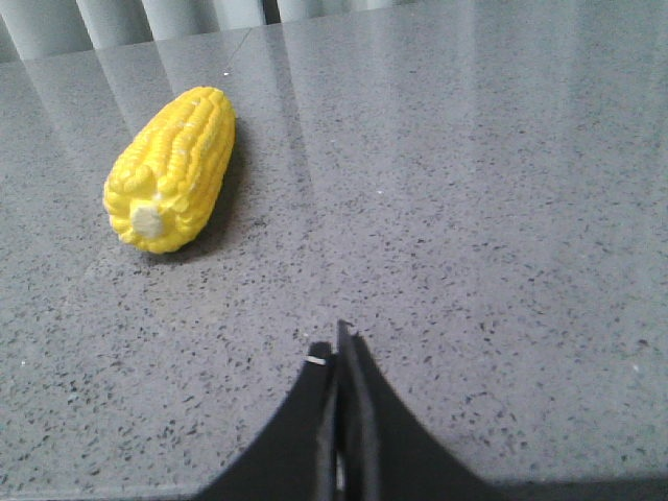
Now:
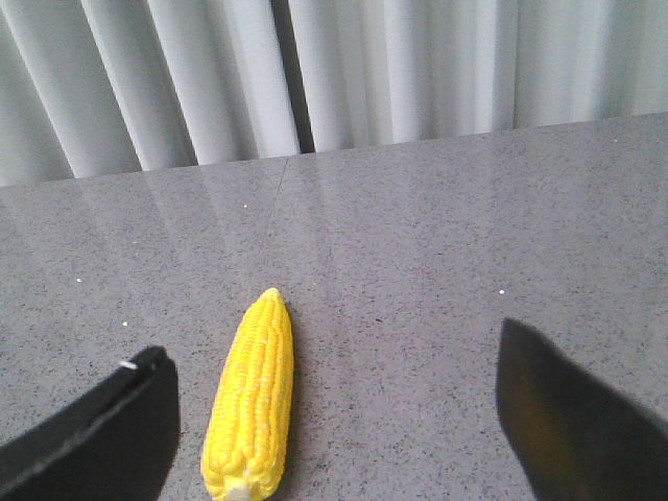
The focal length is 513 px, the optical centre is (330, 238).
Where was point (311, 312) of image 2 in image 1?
[262, 122]
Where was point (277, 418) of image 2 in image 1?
[201, 156]
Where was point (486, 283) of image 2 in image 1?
[463, 85]
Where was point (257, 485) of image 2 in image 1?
[171, 214]
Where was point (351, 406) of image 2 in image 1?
[299, 180]
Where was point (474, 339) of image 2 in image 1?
[446, 123]
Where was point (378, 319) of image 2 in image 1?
[338, 120]
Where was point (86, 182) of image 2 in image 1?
[32, 61]
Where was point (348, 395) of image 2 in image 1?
[297, 173]
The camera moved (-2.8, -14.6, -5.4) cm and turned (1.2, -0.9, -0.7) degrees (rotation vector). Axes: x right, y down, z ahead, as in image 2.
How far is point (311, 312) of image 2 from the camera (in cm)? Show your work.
Same point in image 1: (262, 122)
Lens distortion: small
Corrected for the turn = (262, 122) rotated by (-1.2, 0.9, 0.7) degrees = (272, 133)
Shift in y = 133 - 312 = -179 px
Pixels from centre = 133 - 238 = -105 px
Depth = (focal length · move down - pixels from centre · move ahead) / shift = (513 · (-14.6) - (-105) · (-5.4)) / (-179) = (-7489.8 - 567) / (-179) = -8056.8 / (-179) = 45.0 cm
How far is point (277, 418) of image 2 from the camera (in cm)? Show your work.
Same point in image 1: (201, 156)
Lens distortion: small
Corrected for the turn = (201, 156) rotated by (-1.2, 0.9, 0.7) degrees = (211, 166)
Shift in y = 166 - 418 = -252 px
Pixels from centre = 166 - 238 = -72 px
Depth = (focal length · move down - pixels from centre · move ahead) / shift = (513 · (-14.6) - (-72) · (-5.4)) / (-252) = (-7489.8 - 388.8) / (-252) = -7878.6 / (-252) = 31.3 cm
